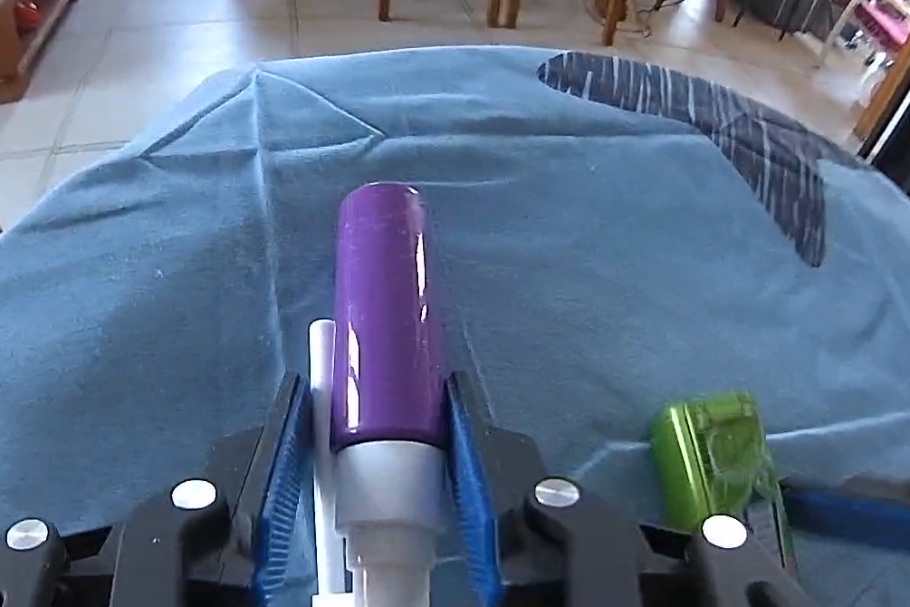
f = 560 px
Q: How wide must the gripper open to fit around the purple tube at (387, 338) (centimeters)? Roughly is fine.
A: 2cm
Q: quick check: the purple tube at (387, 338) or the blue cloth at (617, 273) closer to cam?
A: The purple tube
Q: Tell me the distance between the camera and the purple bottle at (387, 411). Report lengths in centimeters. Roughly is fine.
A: 11cm
